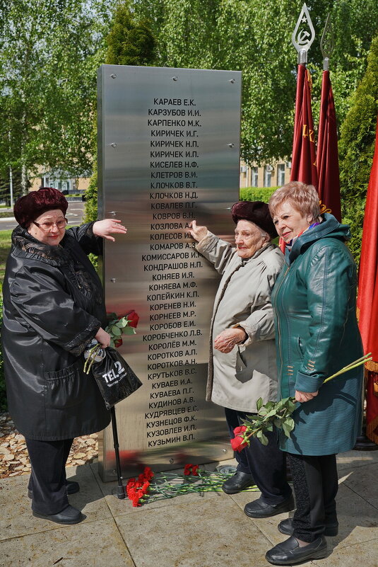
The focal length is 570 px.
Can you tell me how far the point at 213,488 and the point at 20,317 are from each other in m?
1.68

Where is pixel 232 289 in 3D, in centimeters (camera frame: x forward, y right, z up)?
(344, 26, -4)

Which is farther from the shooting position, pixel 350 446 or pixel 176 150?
pixel 176 150

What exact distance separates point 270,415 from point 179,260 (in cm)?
135

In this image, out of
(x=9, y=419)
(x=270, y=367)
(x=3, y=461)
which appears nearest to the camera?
(x=270, y=367)

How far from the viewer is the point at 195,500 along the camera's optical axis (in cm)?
355

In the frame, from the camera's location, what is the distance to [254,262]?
11.0 feet

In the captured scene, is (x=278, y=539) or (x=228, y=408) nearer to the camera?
(x=278, y=539)

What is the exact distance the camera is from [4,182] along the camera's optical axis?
31.3 metres

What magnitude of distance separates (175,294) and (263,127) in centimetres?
1344

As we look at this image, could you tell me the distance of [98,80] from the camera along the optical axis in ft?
11.2

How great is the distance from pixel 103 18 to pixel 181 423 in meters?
16.6

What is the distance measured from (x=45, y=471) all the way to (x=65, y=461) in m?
0.15

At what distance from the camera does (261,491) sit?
3422 mm

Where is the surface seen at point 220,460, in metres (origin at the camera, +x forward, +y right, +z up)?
(4.13, 0.22, -1.27)

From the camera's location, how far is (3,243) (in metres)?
19.6

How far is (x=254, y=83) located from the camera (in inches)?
628

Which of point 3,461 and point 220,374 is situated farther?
point 3,461

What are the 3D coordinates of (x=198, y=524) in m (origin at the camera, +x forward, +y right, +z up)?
(3.27, 0.05, -1.37)

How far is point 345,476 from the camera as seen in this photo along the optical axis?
12.7 ft

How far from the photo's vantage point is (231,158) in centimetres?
386

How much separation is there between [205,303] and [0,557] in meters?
1.95

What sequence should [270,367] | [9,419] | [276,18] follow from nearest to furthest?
[270,367]
[9,419]
[276,18]
